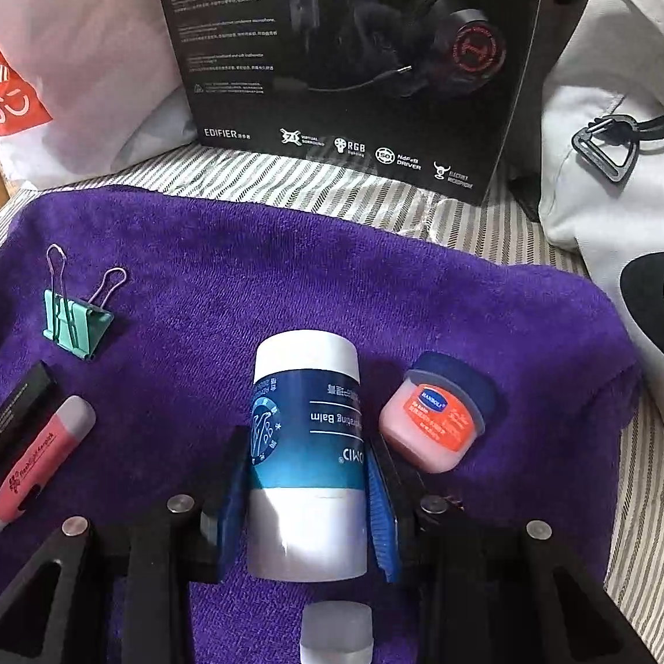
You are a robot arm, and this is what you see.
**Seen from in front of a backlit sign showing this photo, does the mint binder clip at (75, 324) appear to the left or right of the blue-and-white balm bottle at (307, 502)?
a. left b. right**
a

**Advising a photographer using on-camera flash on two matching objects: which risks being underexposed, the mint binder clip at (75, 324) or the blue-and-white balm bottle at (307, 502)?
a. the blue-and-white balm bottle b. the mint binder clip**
b

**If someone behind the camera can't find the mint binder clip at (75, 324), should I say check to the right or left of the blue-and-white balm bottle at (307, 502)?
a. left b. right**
a

